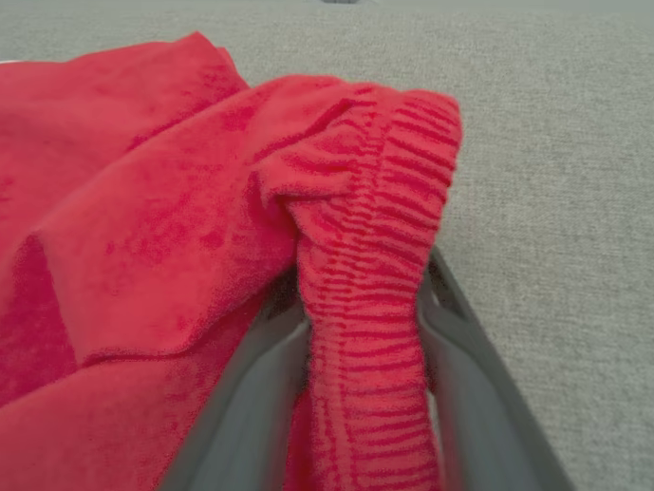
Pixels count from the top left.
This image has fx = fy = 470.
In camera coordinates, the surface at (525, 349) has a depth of 0.131 meters.
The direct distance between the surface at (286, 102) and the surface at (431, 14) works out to 0.223 meters.
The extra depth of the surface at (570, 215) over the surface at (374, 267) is 0.074 meters.
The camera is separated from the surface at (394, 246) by 0.085 meters.
